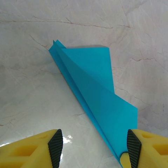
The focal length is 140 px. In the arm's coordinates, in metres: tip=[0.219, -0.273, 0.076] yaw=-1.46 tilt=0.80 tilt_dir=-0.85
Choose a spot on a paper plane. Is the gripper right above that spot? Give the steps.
Paper plane: at (95, 91)
Spot straight below the gripper: (55, 118)
Offset right in the image ~ 0.044 m
Offset up in the image ~ 0.025 m
Image right, in the arm's axes = (cos(yaw), sin(yaw)) = (cos(-1.46), sin(-1.46)) = (0.111, -0.994)
Image up, in the arm's axes = (-sin(yaw), cos(yaw)) = (0.994, 0.111)
Move = offset right * image right + offset up * image up = 0.044 * (0.111, -0.994) + 0.025 * (0.994, 0.111) = (0.030, -0.041) m
Goal = tip + move = (0.219, -0.273) + (0.030, -0.041) = (0.249, -0.314) m
Distance to move = sqrt(0.030**2 + (-0.041)**2) = 0.051 m
Lined up (within 0.02 m)? 0.051 >= 0.02, so no
